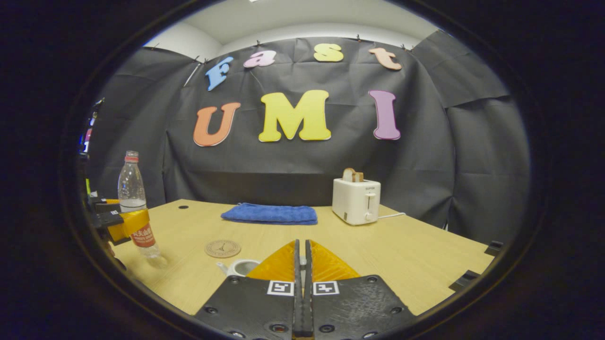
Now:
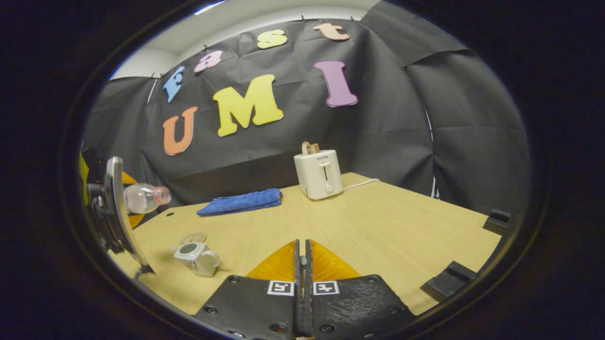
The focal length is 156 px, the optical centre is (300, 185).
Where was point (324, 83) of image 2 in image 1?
[374, 113]
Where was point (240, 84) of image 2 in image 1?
[292, 93]
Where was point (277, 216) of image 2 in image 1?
[316, 235]
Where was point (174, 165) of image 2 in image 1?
[200, 156]
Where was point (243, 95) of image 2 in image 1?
[293, 105]
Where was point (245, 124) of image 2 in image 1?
[290, 136]
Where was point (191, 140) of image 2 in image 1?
[226, 137]
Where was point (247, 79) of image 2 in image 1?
[300, 90]
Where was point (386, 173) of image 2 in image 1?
[408, 208]
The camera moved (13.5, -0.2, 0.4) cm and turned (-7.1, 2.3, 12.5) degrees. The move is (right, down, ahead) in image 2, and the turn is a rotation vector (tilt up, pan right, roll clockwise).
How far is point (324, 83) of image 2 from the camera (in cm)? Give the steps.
Match in image 1: (374, 113)
Lens distortion: too large to triangulate
Depth by eye ≈ 63.4 cm
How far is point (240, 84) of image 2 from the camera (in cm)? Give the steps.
Match in image 1: (292, 93)
Lens distortion: too large to triangulate
Depth by eye ≈ 66.2 cm
